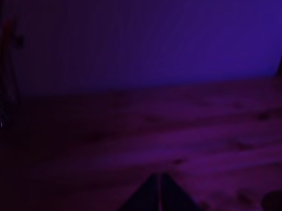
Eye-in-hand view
Which is the closer of the two, the spot at pixel 75,155 or the spot at pixel 234,62?
Answer:
the spot at pixel 75,155
how far away is the spot at pixel 230,201 from the camera in this shot
No need to be exact.
Answer:
44 cm
From the viewpoint of this shot, is the spot at pixel 152,85 under 40 cm away?
Answer:
no
